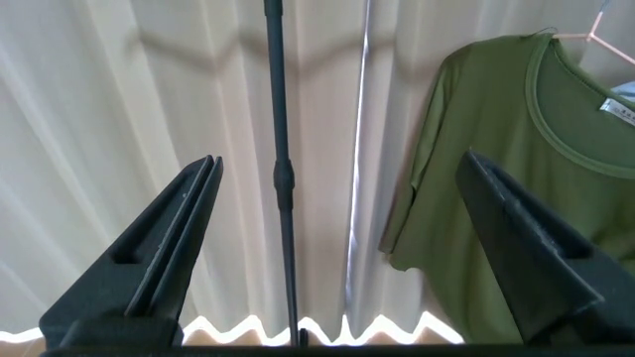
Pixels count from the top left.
Input: The spot at pixel x=99, y=22 and the spot at pixel x=65, y=98: which is further from the camera?
Output: the spot at pixel x=65, y=98
Input: What depth would a depth sensor at the camera report for the spot at pixel x=604, y=23?
Output: 47.3 centimeters
Input: What's the camera's distance to the spot at pixel x=228, y=56?
Output: 52.5 centimeters
Input: Need depth of the spot at pixel x=328, y=40 from the camera.
Output: 50.0 centimeters
Input: Depth to the spot at pixel x=590, y=34, please.
Output: 47.7 centimeters
Input: For this image, determine the depth of the spot at pixel x=441, y=17.
Output: 47.9 centimeters
